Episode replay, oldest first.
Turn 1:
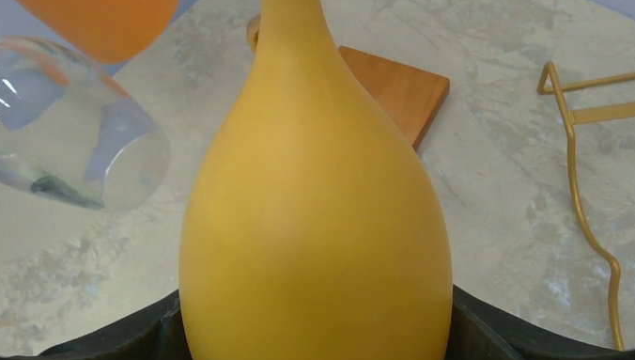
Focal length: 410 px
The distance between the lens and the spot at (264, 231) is 0.071 metres.
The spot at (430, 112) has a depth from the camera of 0.369 metres.
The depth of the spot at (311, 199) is 0.070 metres.
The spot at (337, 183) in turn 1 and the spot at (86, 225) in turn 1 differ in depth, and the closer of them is the spot at (337, 183) in turn 1.
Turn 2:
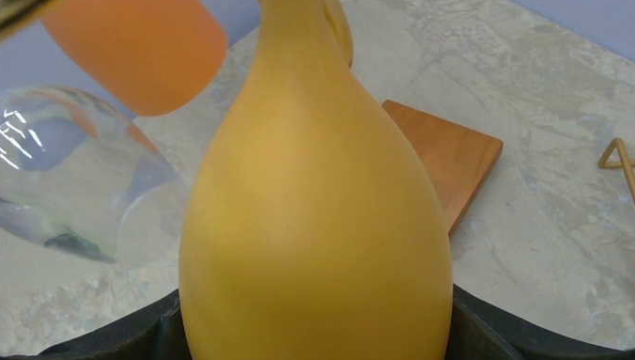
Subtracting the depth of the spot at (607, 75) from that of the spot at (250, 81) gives -0.301 metres.
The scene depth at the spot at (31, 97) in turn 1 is 0.174 metres.
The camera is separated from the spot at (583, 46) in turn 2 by 0.399 metres.
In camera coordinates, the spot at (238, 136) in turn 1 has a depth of 0.075 metres.
